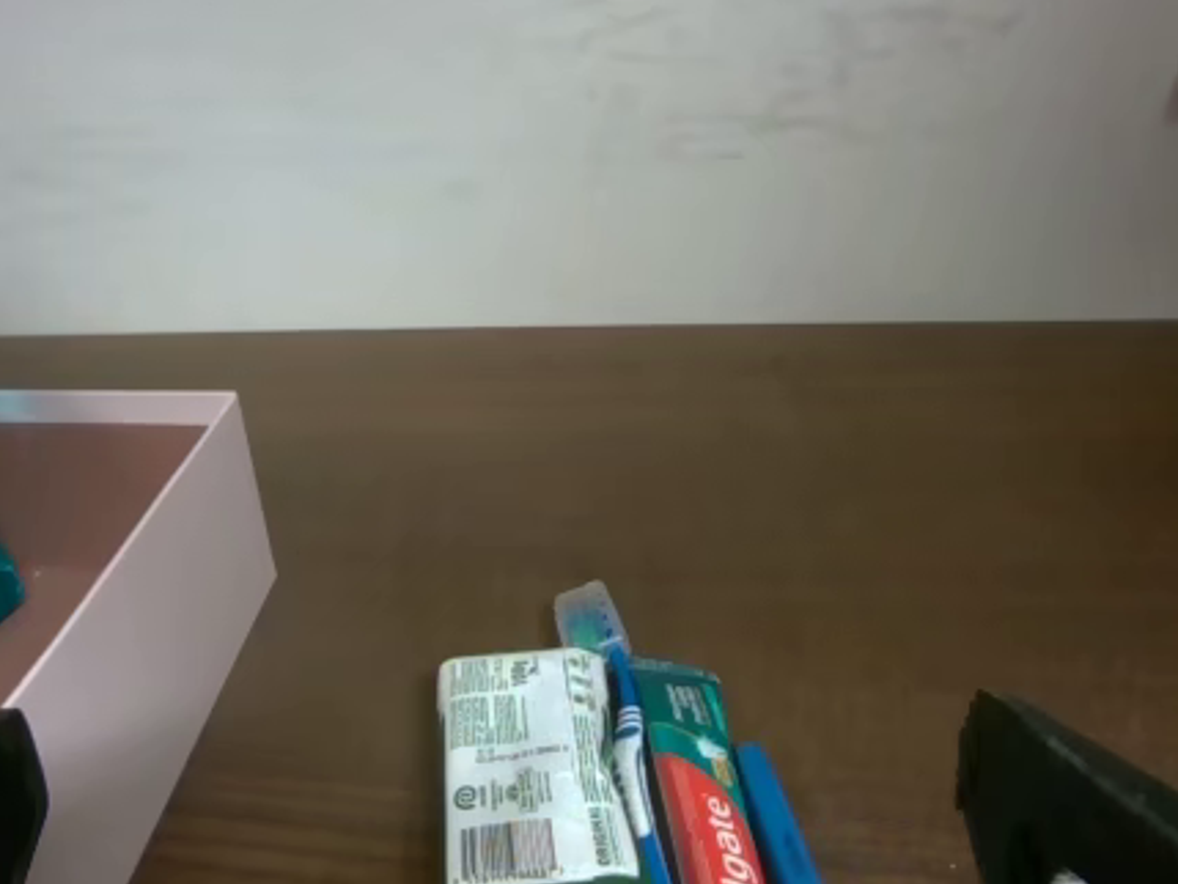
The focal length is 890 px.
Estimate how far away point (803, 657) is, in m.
0.339
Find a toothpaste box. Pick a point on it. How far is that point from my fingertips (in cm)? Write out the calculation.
Where the fingertips would meet: pixel (464, 757), depth ≈ 9.5 cm
Toothpaste box: pixel (723, 882), depth ≈ 24.2 cm
Ahead = object depth − fingertip depth = 24.2 − 9.5 = 14.7 cm
Right of the fingertips ≈ 7.0 cm
Down from the fingertips ≈ 8.9 cm
Total distance = √(ahead² + right² + down²) = √(14.7² + 7.0² + 8.9²) = 18.6 cm
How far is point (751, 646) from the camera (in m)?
0.346
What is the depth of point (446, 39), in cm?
54.2
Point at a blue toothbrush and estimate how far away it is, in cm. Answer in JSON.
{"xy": [589, 621], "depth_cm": 34.4}
